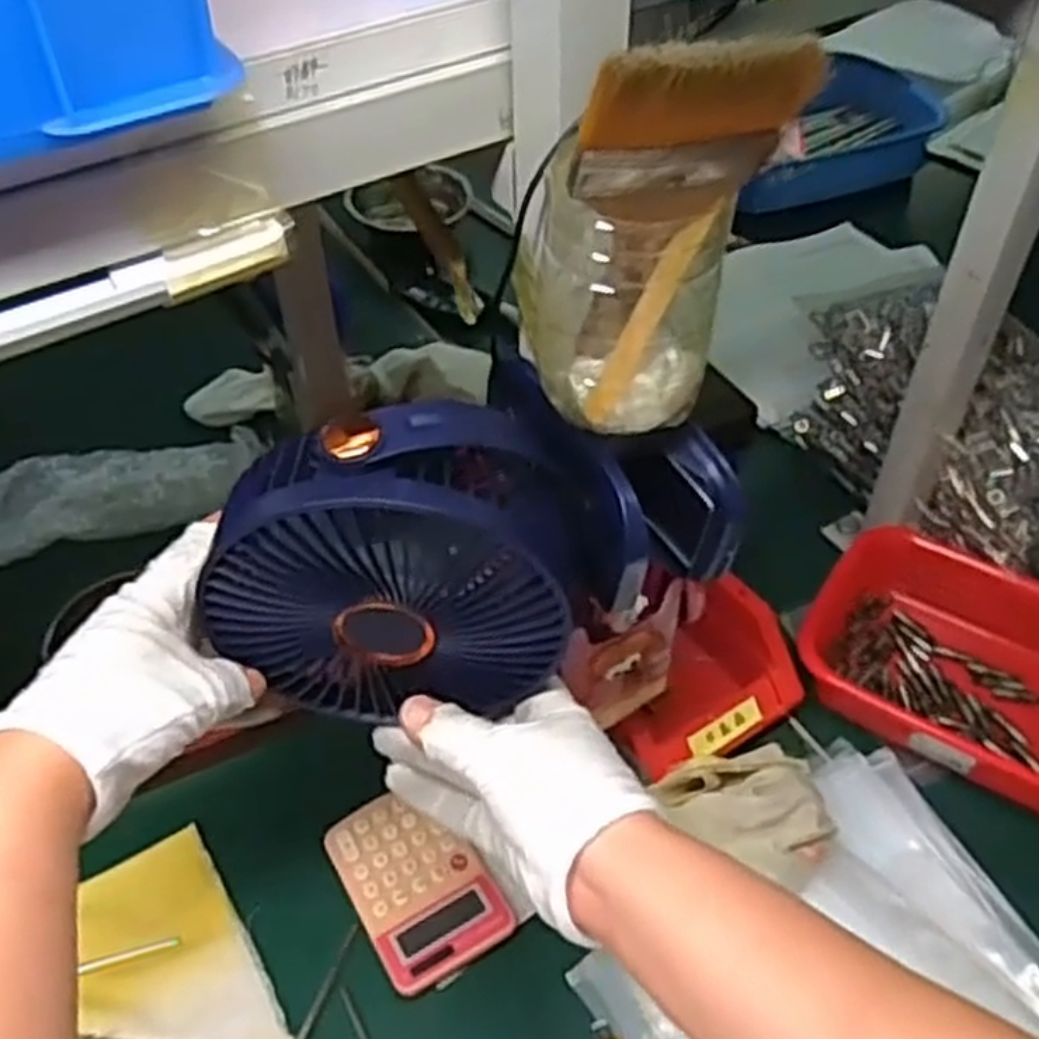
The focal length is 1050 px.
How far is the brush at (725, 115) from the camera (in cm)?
34.4
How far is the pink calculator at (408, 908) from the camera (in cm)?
62.8
